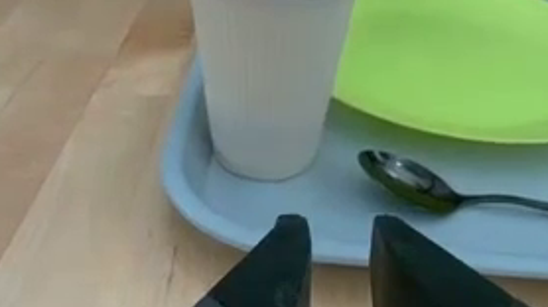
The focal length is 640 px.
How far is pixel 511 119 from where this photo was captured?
385 mm

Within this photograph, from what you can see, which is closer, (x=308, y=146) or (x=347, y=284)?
(x=347, y=284)

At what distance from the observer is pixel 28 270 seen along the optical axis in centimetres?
27.2

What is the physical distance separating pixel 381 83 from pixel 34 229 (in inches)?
9.07

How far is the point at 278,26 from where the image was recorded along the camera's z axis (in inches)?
10.39

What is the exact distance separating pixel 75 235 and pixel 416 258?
9.21 inches

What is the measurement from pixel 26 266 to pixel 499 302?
242 millimetres

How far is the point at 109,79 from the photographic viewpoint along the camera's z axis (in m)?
0.41

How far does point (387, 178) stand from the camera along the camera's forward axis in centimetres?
31.3

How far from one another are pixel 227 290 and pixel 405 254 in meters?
0.03

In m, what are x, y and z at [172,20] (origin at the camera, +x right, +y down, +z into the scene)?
(-0.078, -0.103, 0.490)

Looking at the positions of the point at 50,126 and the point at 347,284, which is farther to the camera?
the point at 50,126

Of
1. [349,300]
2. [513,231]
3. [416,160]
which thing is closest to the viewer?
[349,300]

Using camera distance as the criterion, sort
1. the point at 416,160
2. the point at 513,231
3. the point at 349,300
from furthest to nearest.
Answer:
the point at 416,160, the point at 513,231, the point at 349,300

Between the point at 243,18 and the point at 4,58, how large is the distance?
0.764ft

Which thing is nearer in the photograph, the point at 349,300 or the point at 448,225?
the point at 349,300

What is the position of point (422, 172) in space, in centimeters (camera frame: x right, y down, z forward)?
(7.4, 0.9, 31.7)

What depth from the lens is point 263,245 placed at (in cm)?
9.1

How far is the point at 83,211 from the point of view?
0.30 metres

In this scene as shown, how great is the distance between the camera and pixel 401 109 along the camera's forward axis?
15.22 inches

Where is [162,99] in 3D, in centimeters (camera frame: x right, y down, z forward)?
(-6.9, -3.4, 39.5)

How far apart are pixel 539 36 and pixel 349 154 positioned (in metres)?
0.22

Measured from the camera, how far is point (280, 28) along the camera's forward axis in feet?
0.87
